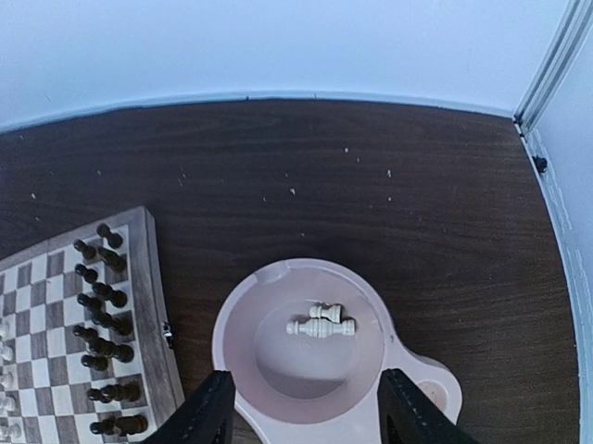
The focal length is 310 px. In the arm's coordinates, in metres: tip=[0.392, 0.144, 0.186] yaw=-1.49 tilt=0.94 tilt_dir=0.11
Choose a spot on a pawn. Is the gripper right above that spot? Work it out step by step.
Pawn: pixel (114, 240)
Going straight down, the gripper lands at: (316, 386)
Gap right in the picture ≈ -0.201 m
Gap up in the picture ≈ 0.129 m
Picture right, in the arm's axes = (cos(yaw), sin(yaw)) = (cos(-1.49), sin(-1.49)) = (0.081, -0.997)
Picture up, in the arm's axes = (-sin(yaw), cos(yaw)) = (0.997, 0.081)
Move = gap right · picture right + gap up · picture up = -0.201 · (0.081, -0.997) + 0.129 · (0.997, 0.081) = (0.112, 0.211) m
Goal = tip + move = (0.392, 0.144) + (0.112, 0.211) = (0.504, 0.355) m
Distance to move = √(0.112² + 0.211²) = 0.239 m
Lined up (within 0.02 m)? 0.239 ≥ 0.02, so no
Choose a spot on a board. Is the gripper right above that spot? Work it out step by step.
Board: pixel (40, 282)
Going straight down, the gripper lands at: (316, 386)
Gap right in the picture ≈ -0.313 m
Gap up in the picture ≈ 0.078 m
Picture right, in the arm's axes = (cos(yaw), sin(yaw)) = (cos(-1.49), sin(-1.49)) = (0.081, -0.997)
Picture up, in the arm's axes = (-sin(yaw), cos(yaw)) = (0.997, 0.081)
Move = gap right · picture right + gap up · picture up = -0.313 · (0.081, -0.997) + 0.078 · (0.997, 0.081) = (0.052, 0.318) m
Goal = tip + move = (0.392, 0.144) + (0.052, 0.318) = (0.444, 0.462) m
Distance to move = √(0.052² + 0.318²) = 0.322 m
Lined up (within 0.02 m)? 0.322 ≥ 0.02, so no
